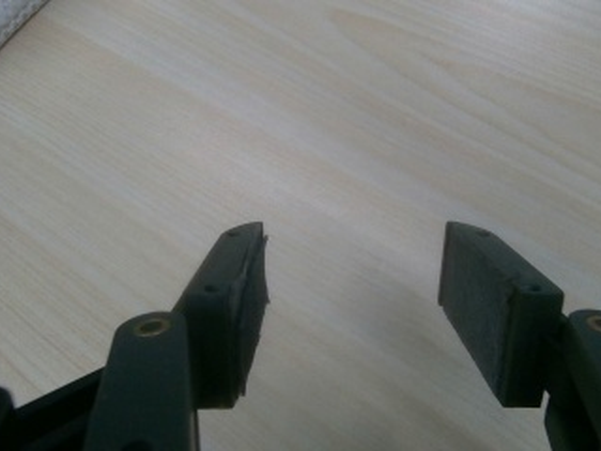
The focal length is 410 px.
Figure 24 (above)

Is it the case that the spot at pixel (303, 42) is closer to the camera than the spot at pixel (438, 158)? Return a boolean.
False
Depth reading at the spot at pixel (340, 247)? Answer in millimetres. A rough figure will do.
150 mm.
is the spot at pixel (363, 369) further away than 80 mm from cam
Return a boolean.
True
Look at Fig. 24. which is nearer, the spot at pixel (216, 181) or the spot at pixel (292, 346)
The spot at pixel (292, 346).
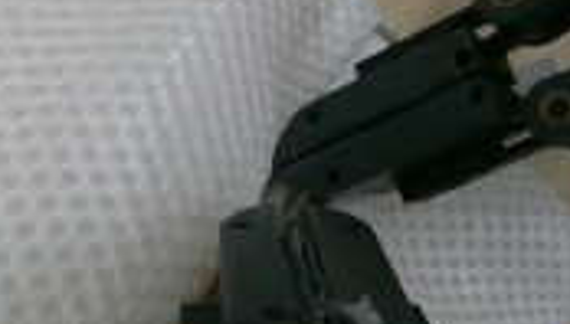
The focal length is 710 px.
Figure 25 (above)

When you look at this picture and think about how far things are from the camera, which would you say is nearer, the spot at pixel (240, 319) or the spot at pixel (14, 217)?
The spot at pixel (240, 319).
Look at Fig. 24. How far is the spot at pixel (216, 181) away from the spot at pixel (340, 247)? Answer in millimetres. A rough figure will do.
58 mm.
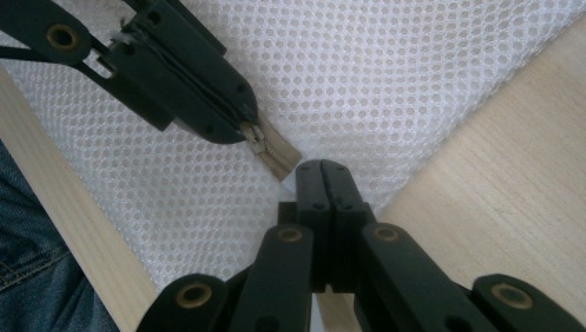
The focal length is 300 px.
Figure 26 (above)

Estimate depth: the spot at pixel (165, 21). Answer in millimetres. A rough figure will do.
74 mm.
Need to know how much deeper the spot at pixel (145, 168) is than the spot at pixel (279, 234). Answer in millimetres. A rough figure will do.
59 mm.
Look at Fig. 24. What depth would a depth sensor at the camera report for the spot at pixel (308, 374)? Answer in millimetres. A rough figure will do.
137 mm.
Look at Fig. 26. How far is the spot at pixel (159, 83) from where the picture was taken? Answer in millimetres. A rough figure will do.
75 mm.
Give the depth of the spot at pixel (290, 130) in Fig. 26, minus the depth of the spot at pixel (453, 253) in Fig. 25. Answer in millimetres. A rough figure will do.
-42 mm.
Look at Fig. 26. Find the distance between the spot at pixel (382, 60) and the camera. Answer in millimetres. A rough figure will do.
114 mm.
